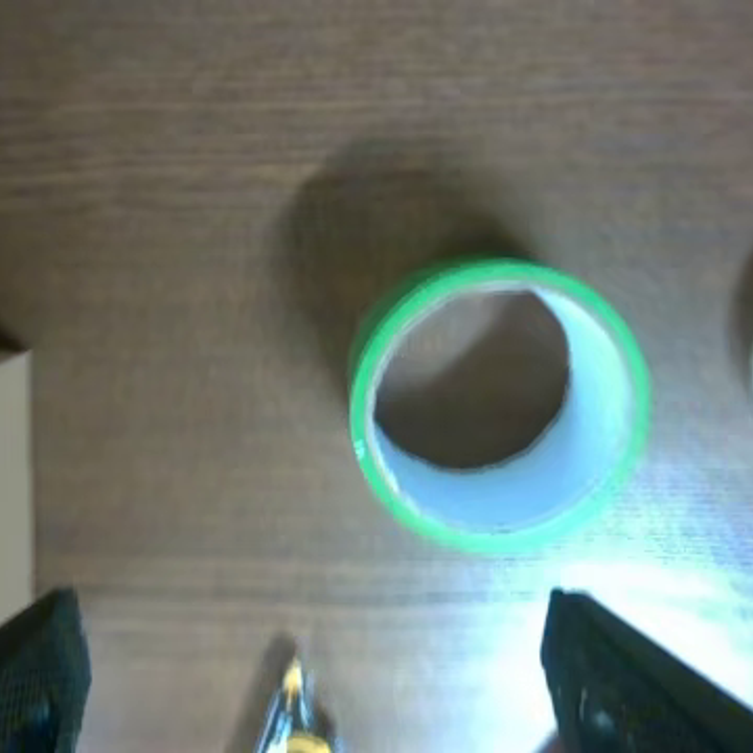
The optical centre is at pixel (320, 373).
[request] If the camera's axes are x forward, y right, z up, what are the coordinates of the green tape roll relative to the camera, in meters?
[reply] (0.228, 0.059, -0.045)
